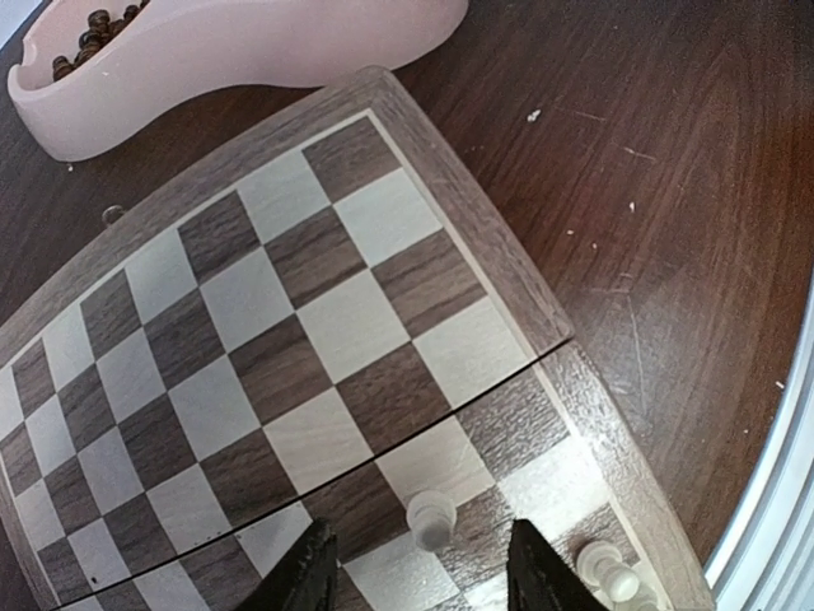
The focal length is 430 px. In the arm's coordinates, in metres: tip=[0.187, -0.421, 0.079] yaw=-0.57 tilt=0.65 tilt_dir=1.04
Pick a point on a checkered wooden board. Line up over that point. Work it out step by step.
Checkered wooden board: at (312, 317)
Where the gripper would land: (426, 507)
Gap right in the picture ≈ -0.040 m
Gap up in the picture ≈ 0.065 m
Picture right, in the arm's axes = (cos(yaw), sin(yaw)) = (cos(-0.57), sin(-0.57)) = (0.842, -0.540)
Picture up, in the arm's axes = (-sin(yaw), cos(yaw)) = (0.540, 0.842)
Move = gap right · picture right + gap up · picture up = -0.040 · (0.842, -0.540) + 0.065 · (0.540, 0.842) = (0.001, 0.076) m
Target = tip + move = (0.187, -0.421) + (0.001, 0.076) = (0.188, -0.345) m
Distance to move = √(0.001² + 0.076²) = 0.076 m
Lined up before the move (within 0.02 m)? 0.076 ≥ 0.02, so no
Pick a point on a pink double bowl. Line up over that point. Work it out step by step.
Pink double bowl: at (185, 50)
Where the gripper would land: (426, 507)
Gap right in the picture ≈ -0.123 m
Gap up in the picture ≈ 0.203 m
Picture right, in the arm's axes = (cos(yaw), sin(yaw)) = (cos(-0.57), sin(-0.57)) = (0.842, -0.540)
Picture up, in the arm's axes = (-sin(yaw), cos(yaw)) = (0.540, 0.842)
Move = gap right · picture right + gap up · picture up = -0.123 · (0.842, -0.540) + 0.203 · (0.540, 0.842) = (0.006, 0.237) m
Target = tip + move = (0.187, -0.421) + (0.006, 0.237) = (0.193, -0.184) m
Distance to move = √(0.006² + 0.237²) = 0.237 m
Lined up before the move (within 0.02 m)? 0.237 ≥ 0.02, so no
